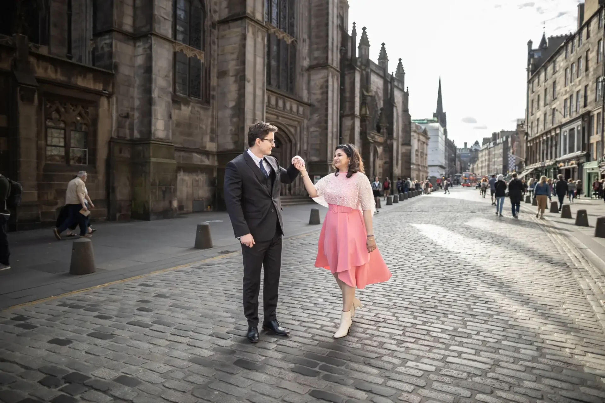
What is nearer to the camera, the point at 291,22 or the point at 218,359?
the point at 218,359

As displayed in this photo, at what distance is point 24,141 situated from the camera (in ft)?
37.7

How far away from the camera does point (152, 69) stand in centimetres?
1448

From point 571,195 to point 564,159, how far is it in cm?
1651

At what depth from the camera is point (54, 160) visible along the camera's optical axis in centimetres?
1266

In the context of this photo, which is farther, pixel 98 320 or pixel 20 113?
pixel 20 113

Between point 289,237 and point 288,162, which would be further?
point 288,162

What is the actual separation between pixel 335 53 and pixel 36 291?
81.6 feet

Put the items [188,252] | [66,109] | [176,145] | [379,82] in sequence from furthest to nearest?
1. [379,82]
2. [176,145]
3. [66,109]
4. [188,252]

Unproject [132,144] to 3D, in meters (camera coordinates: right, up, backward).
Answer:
(-6.06, 2.05, -14.71)

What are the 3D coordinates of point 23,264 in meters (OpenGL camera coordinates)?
(-4.75, -1.07, -7.02)

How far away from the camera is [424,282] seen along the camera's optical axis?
594 cm

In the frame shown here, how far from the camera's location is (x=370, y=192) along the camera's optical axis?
13.1ft

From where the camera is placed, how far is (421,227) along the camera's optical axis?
13062 mm

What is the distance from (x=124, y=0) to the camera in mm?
14641

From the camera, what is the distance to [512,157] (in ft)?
261

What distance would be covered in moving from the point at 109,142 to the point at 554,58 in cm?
5048

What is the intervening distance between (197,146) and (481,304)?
15198 mm

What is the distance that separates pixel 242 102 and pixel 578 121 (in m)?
35.6

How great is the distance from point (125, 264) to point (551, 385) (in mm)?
6426

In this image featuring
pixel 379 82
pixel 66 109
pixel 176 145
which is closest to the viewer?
pixel 66 109

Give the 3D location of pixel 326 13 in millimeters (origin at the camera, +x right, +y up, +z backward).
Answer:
(1536, 12019, -26281)

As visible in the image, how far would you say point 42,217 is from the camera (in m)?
12.1
